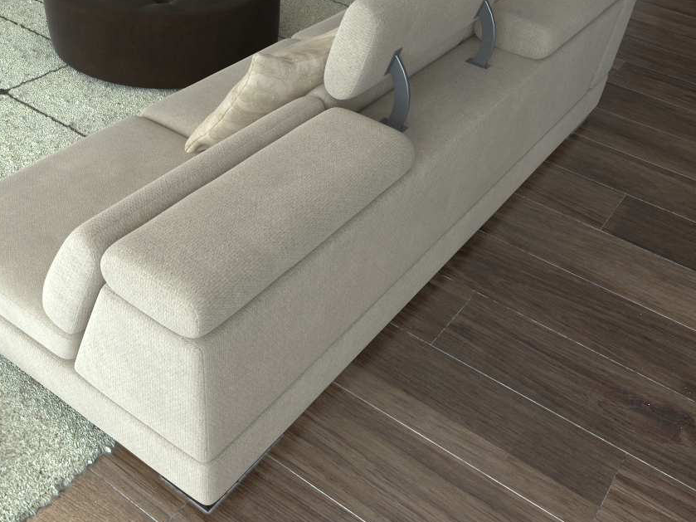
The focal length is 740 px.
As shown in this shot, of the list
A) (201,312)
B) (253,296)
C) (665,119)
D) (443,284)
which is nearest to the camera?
(201,312)

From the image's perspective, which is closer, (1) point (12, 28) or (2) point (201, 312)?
(2) point (201, 312)

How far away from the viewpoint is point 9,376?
192cm

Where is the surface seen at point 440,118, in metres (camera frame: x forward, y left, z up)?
(2.02, -0.25, 0.39)

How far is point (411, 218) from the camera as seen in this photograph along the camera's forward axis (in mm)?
1916

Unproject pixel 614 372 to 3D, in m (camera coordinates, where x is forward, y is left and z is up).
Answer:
(2.18, -0.78, -0.33)

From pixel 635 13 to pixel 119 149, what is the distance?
343cm

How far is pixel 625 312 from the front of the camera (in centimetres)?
238

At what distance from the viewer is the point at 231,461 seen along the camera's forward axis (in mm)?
1629

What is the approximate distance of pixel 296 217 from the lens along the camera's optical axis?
1.46m

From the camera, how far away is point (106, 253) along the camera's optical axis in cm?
135

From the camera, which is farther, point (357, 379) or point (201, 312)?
point (357, 379)

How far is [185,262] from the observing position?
51.8 inches

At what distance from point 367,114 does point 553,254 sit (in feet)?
3.12

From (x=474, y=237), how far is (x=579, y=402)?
2.43 ft

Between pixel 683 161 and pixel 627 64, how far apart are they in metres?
0.90

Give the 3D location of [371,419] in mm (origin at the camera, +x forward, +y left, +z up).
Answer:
(1958, -62, -423)

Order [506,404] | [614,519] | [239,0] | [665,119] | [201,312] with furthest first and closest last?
1. [665,119]
2. [239,0]
3. [506,404]
4. [614,519]
5. [201,312]

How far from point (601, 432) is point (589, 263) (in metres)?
0.73

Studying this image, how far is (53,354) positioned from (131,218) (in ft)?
1.74

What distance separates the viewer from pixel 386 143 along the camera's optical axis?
1698 millimetres

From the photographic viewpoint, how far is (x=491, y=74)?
2.25 metres

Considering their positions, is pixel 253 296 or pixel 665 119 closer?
pixel 253 296
